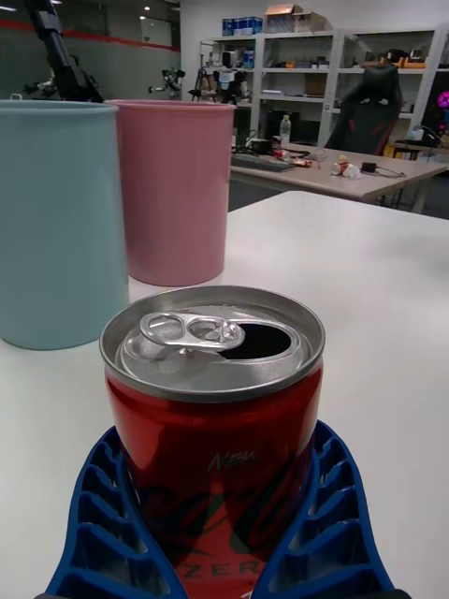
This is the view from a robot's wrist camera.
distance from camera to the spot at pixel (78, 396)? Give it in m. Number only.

0.322

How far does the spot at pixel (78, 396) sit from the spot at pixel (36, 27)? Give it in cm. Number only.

61.2

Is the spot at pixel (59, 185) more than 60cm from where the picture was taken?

nope

